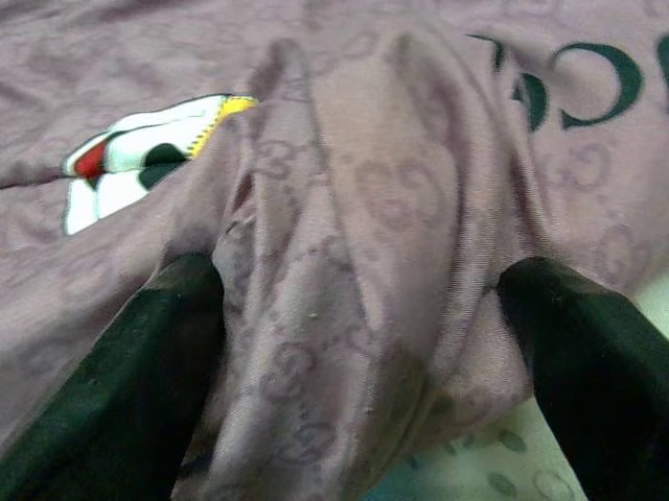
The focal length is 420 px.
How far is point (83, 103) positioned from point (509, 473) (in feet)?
0.672

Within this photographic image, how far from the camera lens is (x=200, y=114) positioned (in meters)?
0.155

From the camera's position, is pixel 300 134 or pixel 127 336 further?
pixel 300 134

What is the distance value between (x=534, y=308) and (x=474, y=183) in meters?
0.028

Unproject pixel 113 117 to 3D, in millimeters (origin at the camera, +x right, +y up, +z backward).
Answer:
(-86, 51, -167)

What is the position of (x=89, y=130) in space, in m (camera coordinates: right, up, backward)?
(-0.095, 0.045, -0.166)

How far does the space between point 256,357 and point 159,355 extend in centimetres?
1.5

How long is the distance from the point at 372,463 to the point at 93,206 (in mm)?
125

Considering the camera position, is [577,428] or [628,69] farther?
[628,69]

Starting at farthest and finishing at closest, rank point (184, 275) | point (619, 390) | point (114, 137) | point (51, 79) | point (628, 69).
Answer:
point (51, 79) → point (114, 137) → point (628, 69) → point (184, 275) → point (619, 390)

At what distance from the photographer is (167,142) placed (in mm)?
151

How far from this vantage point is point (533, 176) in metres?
0.101

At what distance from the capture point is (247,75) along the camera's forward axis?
16.4 centimetres

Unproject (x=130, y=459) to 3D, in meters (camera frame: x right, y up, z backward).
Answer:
(-0.029, -0.030, -0.061)

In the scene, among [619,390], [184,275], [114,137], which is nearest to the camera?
[619,390]

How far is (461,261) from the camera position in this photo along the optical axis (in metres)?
0.088

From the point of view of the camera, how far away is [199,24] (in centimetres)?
19.4

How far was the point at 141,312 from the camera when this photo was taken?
0.070 m

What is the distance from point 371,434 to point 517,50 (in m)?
0.109

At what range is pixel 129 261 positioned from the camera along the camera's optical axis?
9.2 centimetres

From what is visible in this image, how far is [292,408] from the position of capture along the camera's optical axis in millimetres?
71

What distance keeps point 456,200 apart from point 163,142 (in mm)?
110

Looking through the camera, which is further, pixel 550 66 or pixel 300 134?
pixel 550 66
